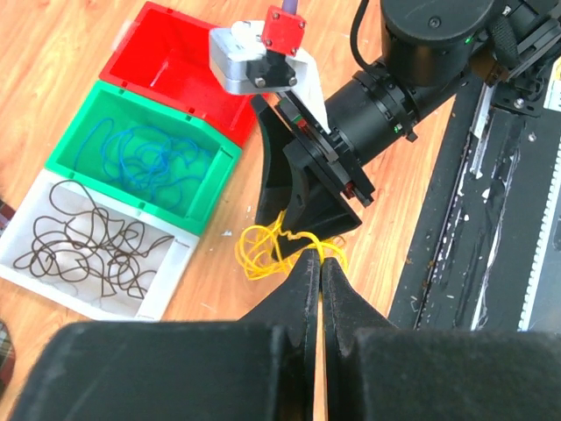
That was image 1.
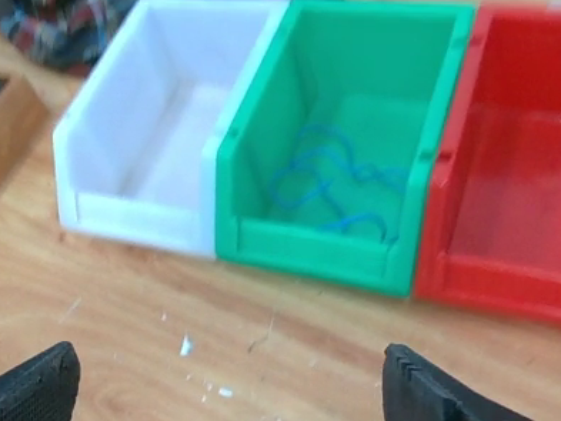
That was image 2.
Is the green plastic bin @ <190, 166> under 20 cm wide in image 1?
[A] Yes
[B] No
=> [A] Yes
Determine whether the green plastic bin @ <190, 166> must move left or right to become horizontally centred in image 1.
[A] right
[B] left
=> [A] right
